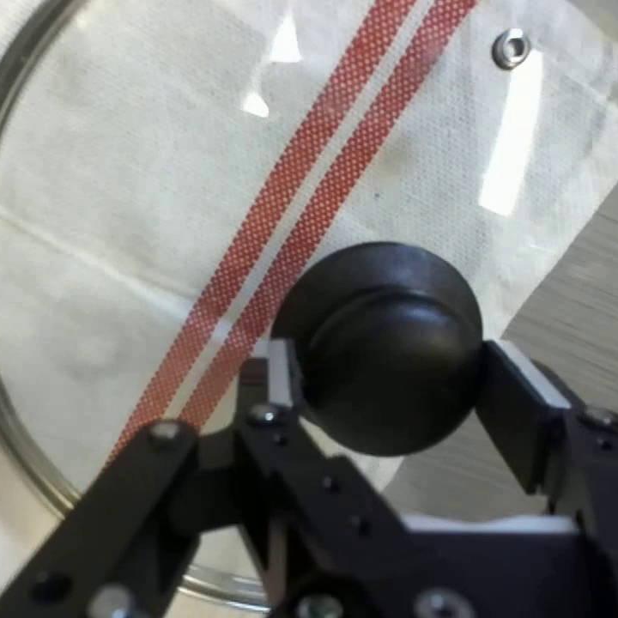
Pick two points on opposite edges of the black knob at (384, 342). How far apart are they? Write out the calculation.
Actual span ≈ 5.6 cm
Opposite edges: (347, 247), (426, 448)
Span in the image = √((426 − 347)² + (448 − 247)²) = 216 px
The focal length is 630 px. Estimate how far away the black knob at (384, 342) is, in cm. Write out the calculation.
Depth = focal length × actual span / span in the image = 630 × 5.6 / 216 = 16.3 cm
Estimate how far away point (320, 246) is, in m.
0.21
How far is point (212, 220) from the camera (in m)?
0.20
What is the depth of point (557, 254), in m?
0.21
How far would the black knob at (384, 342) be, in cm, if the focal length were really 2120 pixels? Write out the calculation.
Depth = focal length × actual span / span in the image = 2120 × 5.6 / 216 = 55.0 cm
